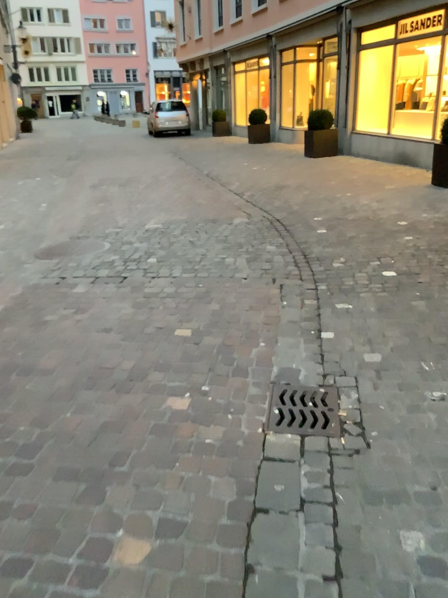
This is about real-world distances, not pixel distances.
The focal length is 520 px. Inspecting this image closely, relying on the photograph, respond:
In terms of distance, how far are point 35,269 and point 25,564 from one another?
3293 millimetres

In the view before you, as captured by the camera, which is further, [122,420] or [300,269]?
[300,269]

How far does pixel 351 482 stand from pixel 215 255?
10.1 ft

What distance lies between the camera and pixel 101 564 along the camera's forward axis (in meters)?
1.55

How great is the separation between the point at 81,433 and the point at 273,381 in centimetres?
96

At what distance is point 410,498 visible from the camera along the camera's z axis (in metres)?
1.79

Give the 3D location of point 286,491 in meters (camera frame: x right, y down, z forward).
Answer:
(0.22, 0.69, 1.86)

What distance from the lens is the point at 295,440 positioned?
2.15 metres

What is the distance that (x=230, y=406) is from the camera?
2.39m

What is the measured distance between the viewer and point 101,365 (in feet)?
9.07

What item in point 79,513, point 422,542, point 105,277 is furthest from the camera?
point 105,277

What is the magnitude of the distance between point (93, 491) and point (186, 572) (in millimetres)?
490

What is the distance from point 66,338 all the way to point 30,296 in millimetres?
927

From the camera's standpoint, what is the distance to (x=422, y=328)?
3111 mm

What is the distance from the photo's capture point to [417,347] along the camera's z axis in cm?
288

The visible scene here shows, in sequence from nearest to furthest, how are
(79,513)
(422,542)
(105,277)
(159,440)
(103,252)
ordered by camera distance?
(422,542)
(79,513)
(159,440)
(105,277)
(103,252)

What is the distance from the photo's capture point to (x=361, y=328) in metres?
3.16

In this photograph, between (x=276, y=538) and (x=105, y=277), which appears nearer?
(x=276, y=538)

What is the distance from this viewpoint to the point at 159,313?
135 inches

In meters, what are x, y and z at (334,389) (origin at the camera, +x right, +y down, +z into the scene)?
(0.54, 0.44, 2.53)

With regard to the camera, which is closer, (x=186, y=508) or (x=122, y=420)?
(x=186, y=508)

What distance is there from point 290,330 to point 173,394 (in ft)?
3.25

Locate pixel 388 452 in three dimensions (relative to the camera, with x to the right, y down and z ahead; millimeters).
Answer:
(644, 601, 2037)
